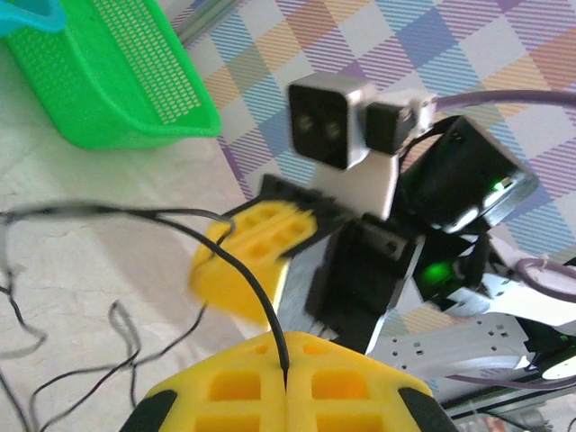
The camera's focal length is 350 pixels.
Which one is farther, camera-wise: the spot at pixel [512, 201] or the spot at pixel [562, 184]? Reply in plain English. Probably the spot at pixel [562, 184].
Quick one: depth of the spot at pixel [534, 149]? Roughly is fine. Reply in plain English. The spot at pixel [534, 149] sits about 65 cm away.
Camera distance of the spot at pixel [526, 133]? Roughly is fine. Reply in plain English. Somewhere near 66 cm.
How far is the spot at pixel [562, 184] located from the spot at pixel [522, 81]? Roughly is fine. Reply in plain English. Best guess: 20 cm.
Need depth of the spot at pixel [522, 81] from the camera. Roughly is fine. Reply in plain English. 65 cm or so.
How far from the camera would you say the spot at pixel [195, 356] is? Roughly is fine. Reply in plain English. The depth is 41 cm.
How far from the spot at pixel [534, 149] is the spot at pixel [450, 157]? Roughly is fine. Reply in plain English. Somewhere around 58 cm.
